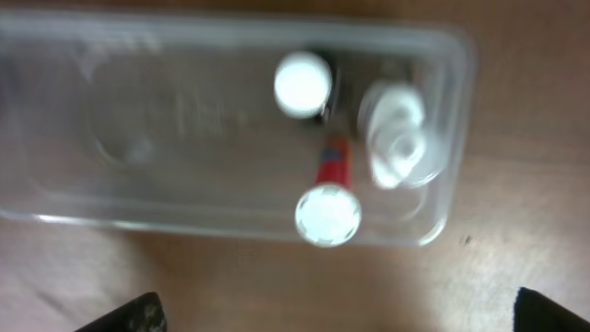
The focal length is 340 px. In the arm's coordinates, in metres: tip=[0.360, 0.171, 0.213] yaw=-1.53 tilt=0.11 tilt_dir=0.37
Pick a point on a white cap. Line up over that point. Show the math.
White cap: at (328, 215)
Where the gripper would land: (333, 203)
Gap right in the picture ~ -0.002 m
Gap up in the picture ~ -0.007 m
Picture right, in the arm's axes = (cos(yaw), sin(yaw)) = (cos(-1.53), sin(-1.53)) = (0.041, -0.999)
Picture up, in the arm's axes = (-sin(yaw), cos(yaw)) = (0.999, 0.041)
Move = gap right * picture right + gap up * picture up = -0.002 * (0.041, -0.999) + (-0.007) * (0.999, 0.041) = (-0.007, 0.002) m
New position = tip + move = (0.360, 0.171) + (-0.007, 0.002) = (0.353, 0.173) m
Length of the move = sqrt((-0.007)**2 + 0.002**2) = 0.007 m
Lined up before the move (within 0.02 m)? 0.007 < 0.02, so yes
